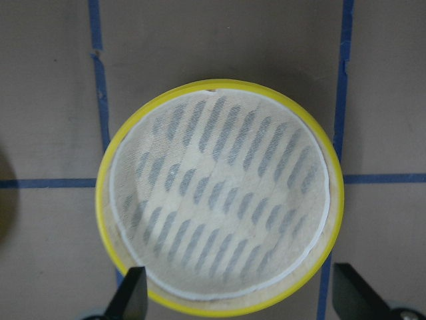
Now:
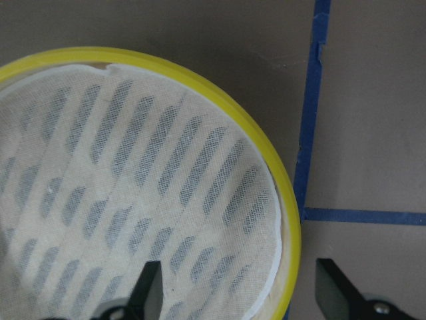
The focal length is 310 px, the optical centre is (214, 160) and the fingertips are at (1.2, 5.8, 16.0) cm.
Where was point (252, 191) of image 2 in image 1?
[307, 163]
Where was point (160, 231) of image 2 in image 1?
[245, 195]
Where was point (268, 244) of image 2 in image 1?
[319, 199]
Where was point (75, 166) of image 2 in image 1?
[189, 155]
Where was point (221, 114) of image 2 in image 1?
[286, 113]
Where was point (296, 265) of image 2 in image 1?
[340, 210]
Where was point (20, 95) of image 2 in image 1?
[157, 111]
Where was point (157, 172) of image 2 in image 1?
[243, 155]
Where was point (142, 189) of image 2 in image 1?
[233, 167]
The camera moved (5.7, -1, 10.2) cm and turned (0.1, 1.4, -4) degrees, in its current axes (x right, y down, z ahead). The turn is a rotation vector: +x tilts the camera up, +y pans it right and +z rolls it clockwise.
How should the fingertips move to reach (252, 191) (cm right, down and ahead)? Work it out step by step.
In image 1: (307, 163)
Lens distortion: small
With the camera's turn undone = (307, 163) rotated by (-0.1, -1.4, 4) degrees = (298, 170)
Parallax in x = 298 − 252 = 46 px
Pixels from centre = 298 − 214 = 84 px
Depth = (focal length × move right − pixels from centre × move ahead) ÷ parallax = (310 × 5.7 − 84 × 10.2) ÷ 46 = (1767 − 856.8) ÷ 46 = 910.2 ÷ 46 = 19.8 cm
Right of the camera = (x − centre x) × depth ÷ focal length = (252 − 214) × 19.8 ÷ 310 = 2.4 cm
Down from the camera = (y − centre y) × depth ÷ focal length = (191 − 160) × 19.8 ÷ 310 = 2.0 cm
From the fingertips = (right, down, depth) − fingertips = (2.4, 2.0, 19.8) − (1.2, 5.8, 16.0) = (1.2, -3.8, 3.8) cm
Between the fingers? no
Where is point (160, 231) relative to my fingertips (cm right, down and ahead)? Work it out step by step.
In image 1: (245, 195)
Lens distortion: small
With the camera's turn undone = (245, 195) rotated by (-0.1, -1.4, 4) degrees = (235, 197)
Parallax in x = 235 − 160 = 75 px
Pixels from centre = 235 − 214 = 21 px
Depth = (focal length × move right − pixels from centre × move ahead) ÷ parallax = (310 × 5.7 − 21 × 10.2) ÷ 75 = (1767 − 214.2) ÷ 75 = 1552.8 ÷ 75 = 20.7 cm
Right of the camera = (x − centre x) × depth ÷ focal length = (160 − 214) × 20.7 ÷ 310 = -3.6 cm
Down from the camera = (y − centre y) × depth ÷ focal length = (231 − 160) × 20.7 ÷ 310 = 4.7 cm
From the fingertips = (right, down, depth) − fingertips = (-3.6, 4.7, 20.7) − (1.2, 5.8, 16.0) = (-4.8, -1.1, 4.7) cm
Between the fingers? no
